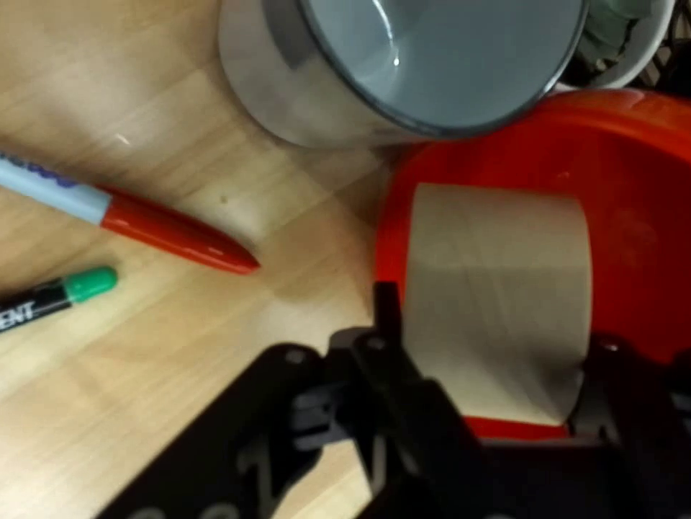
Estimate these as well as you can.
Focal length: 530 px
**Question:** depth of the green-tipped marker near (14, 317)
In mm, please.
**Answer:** ~163 millimetres

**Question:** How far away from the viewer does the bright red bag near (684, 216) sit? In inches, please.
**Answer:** ~6.8 inches

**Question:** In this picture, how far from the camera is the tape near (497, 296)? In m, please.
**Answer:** ~0.123 metres

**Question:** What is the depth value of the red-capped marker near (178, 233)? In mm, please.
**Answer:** ~178 millimetres

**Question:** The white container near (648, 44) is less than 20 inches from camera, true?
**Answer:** yes

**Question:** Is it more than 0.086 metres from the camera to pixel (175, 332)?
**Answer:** yes

